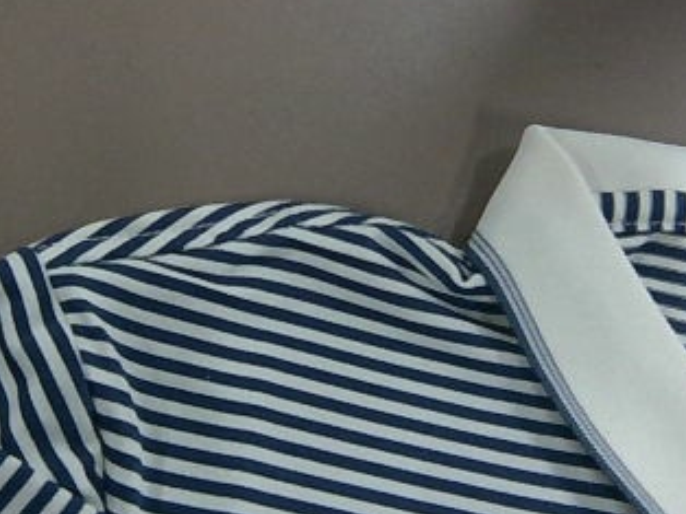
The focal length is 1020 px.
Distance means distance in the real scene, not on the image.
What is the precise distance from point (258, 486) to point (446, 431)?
0.05m

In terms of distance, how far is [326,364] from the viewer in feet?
0.82

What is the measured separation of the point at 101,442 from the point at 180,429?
0.02 meters

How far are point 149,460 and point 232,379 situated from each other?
27 mm

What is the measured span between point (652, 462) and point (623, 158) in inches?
3.18

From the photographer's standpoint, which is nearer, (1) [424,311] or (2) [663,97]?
(1) [424,311]

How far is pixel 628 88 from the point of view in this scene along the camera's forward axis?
30.4 cm

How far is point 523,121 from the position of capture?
11.43 inches

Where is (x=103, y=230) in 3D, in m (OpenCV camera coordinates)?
(-0.057, -0.006, 0.239)

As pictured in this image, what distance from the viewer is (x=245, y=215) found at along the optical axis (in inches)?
9.87

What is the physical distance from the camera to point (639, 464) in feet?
0.86

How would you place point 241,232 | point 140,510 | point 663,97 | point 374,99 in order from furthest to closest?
point 663,97, point 374,99, point 241,232, point 140,510

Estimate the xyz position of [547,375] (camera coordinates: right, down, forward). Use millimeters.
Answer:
(50, 29, 260)

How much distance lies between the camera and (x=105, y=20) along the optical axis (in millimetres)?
258

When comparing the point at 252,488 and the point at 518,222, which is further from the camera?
the point at 518,222

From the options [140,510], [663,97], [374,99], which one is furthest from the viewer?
[663,97]

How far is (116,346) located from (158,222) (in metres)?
0.03

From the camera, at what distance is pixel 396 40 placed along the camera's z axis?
28.4 centimetres

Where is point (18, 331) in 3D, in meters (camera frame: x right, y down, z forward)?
(-0.072, 0.017, 0.223)

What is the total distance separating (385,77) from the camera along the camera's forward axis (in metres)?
0.28

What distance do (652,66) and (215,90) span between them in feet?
0.44

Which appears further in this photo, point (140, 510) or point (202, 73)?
point (202, 73)

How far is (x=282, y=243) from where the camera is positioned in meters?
0.25
